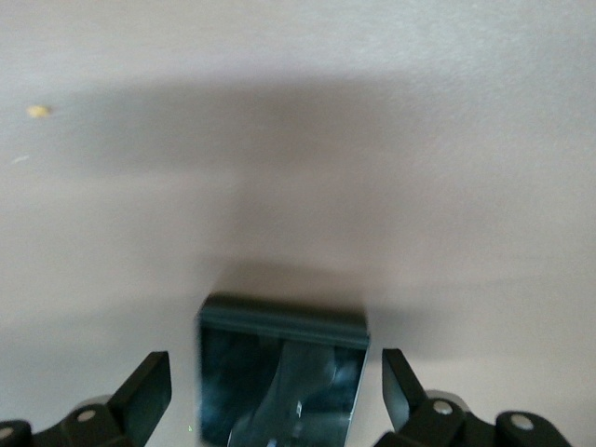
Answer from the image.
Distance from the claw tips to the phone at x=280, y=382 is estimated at 13 mm.
